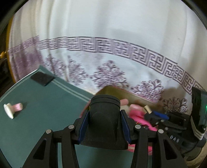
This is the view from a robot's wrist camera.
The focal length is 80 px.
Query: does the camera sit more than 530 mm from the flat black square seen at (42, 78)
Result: nope
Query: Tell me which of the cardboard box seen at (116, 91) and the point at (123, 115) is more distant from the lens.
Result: cardboard box seen at (116, 91)
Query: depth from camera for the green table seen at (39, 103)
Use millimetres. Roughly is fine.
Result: 225
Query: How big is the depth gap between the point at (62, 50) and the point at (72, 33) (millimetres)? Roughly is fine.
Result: 64
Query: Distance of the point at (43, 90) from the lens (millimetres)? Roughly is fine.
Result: 279
